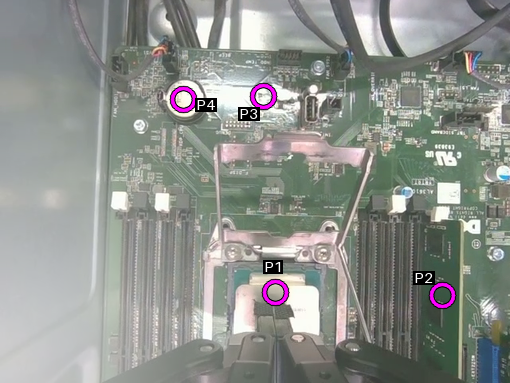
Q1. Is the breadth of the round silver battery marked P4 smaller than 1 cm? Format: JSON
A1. {"answer": false}

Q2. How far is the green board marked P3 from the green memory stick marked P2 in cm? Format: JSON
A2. {"answer_cm": 13.4}

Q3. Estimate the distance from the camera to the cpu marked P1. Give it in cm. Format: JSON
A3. {"answer_cm": 16.1}

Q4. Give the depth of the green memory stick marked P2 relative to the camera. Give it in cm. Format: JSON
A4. {"answer_cm": 14.9}

